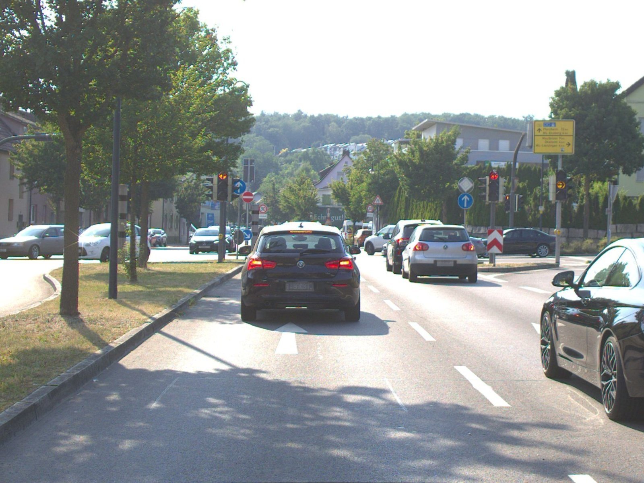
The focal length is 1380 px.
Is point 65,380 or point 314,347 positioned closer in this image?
point 65,380

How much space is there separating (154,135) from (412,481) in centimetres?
2107

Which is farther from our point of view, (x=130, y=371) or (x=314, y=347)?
(x=314, y=347)

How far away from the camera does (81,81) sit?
56.9 feet

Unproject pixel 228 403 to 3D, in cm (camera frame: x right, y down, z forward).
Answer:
(-77, 132, 1133)

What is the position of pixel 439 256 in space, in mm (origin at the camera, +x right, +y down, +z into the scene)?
(2934, 364, 34496)

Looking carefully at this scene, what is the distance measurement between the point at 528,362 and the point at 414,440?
558 cm

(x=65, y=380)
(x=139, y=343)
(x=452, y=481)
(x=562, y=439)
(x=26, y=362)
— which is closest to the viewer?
(x=452, y=481)

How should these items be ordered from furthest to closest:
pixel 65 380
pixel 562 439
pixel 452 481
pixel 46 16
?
pixel 46 16
pixel 65 380
pixel 562 439
pixel 452 481

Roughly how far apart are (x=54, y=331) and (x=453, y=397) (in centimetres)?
629

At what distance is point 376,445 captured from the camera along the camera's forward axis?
9.29 metres

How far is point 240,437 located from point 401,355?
6004mm

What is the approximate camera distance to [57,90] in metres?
17.0

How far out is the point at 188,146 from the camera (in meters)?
28.6

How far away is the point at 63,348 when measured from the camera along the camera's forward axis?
1441cm

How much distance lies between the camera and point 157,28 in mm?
16825

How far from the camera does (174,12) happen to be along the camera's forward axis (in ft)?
56.2

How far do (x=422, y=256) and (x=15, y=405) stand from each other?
83.0ft

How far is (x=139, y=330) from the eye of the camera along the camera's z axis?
1678 cm

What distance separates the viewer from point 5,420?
31.1ft

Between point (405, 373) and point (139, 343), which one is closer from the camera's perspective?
point (405, 373)

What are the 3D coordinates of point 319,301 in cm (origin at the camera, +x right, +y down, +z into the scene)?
(-4, 85, 1967)

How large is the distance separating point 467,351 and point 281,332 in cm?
380
